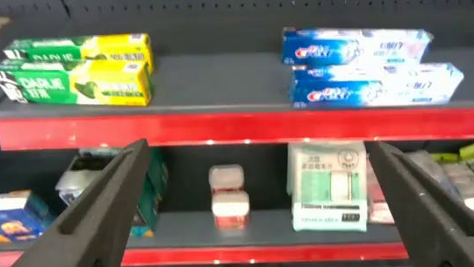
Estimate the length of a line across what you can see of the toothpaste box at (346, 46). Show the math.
True span ≈ 19.2 cm
Endpoints: (283, 46), (426, 48)
Apparent span = sqrt((426 - 283)^2 + (48 - 46)^2) = 143 px
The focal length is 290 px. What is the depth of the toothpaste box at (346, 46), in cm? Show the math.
Distance = focal length * true span / apparent span = 290 * 19.2 / 143 = 38.9 cm
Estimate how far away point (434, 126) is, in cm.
35.8
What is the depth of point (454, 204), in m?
0.09
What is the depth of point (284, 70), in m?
0.41
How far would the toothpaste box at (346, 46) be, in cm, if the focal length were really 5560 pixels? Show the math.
Distance = focal length * true span / apparent span = 5560 * 19.2 / 143 = 746.5 cm
